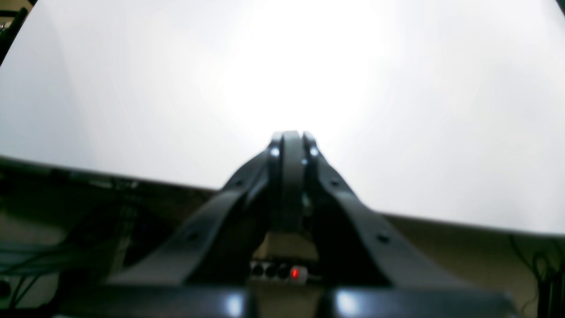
**Let me know the depth of the point at 199,118. Report lengths in millimeters. Roughly is fine. Just the number.**
207

**How far from the camera would you say the point at 405,45 is? Report lengths in millimeters. Roughly is fine. Just the number.**
236

**Depth estimate for the point at 197,123, please. Report lengths in millimeters. Roughly is fine. Just the number.**
205

